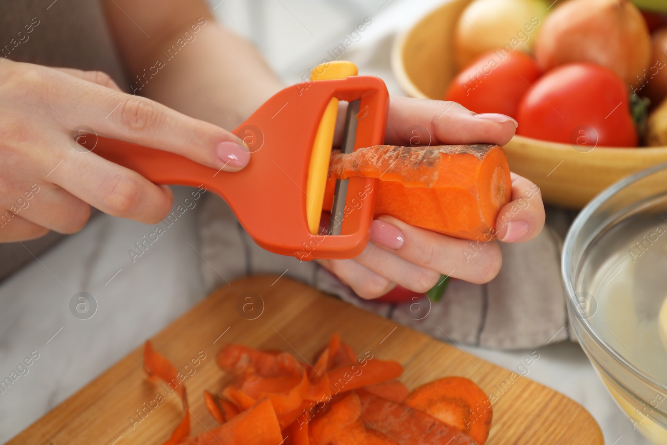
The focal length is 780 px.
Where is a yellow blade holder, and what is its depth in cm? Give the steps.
Location: (323, 143)
Opposite edges: (311, 232), (336, 61)
Size in pixels = √((336 − 311)² + (232 − 61)²) = 173 px
Physical size ≈ 6.6 cm
Depth = focal length × physical size ÷ size in pixels = 780 × 6.6 ÷ 173 = 29.8 cm
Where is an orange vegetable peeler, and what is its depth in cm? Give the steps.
Location: (287, 165)
Opposite edges: (93, 151), (382, 143)
Size in pixels = √((382 − 93)² + (151 − 143)²) = 289 px
Physical size ≈ 11.1 cm
Depth = focal length × physical size ÷ size in pixels = 780 × 11.1 ÷ 289 = 30.0 cm
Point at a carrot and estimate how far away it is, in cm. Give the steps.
Location: (432, 185)
Opposite edges: (329, 169), (510, 196)
Size in pixels = √((510 − 329)² + (196 − 169)²) = 183 px
Physical size ≈ 6.7 cm
Depth = focal length × physical size ÷ size in pixels = 780 × 6.7 ÷ 183 = 28.6 cm
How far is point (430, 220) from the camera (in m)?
0.299
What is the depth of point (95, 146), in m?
0.309
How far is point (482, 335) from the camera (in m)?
0.365
